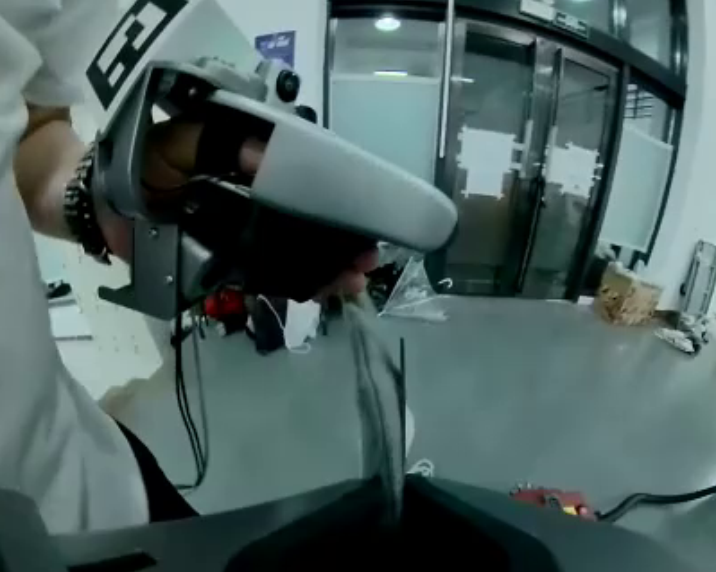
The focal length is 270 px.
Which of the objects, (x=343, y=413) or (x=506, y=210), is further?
(x=506, y=210)

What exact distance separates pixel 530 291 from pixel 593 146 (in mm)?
1624

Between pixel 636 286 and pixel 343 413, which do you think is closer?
pixel 343 413

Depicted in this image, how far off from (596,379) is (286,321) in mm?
2193

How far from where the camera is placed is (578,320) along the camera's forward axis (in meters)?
2.11

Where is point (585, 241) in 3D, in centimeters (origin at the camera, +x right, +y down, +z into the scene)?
(233.9, -57.6, 229.1)

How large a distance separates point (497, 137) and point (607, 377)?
2160 millimetres

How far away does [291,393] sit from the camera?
1.43 meters

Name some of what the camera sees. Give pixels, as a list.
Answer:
- vacuum (550,499)

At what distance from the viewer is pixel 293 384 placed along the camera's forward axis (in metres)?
1.50

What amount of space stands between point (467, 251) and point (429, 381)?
1513 mm

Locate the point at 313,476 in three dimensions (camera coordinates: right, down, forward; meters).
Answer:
(-0.212, 0.780, 0.961)

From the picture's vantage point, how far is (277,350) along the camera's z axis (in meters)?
1.81

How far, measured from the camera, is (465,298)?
2.55 m

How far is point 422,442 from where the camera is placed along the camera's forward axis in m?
1.09

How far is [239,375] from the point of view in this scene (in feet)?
5.21

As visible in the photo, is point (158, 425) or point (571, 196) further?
point (571, 196)

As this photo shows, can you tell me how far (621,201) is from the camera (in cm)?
207.8
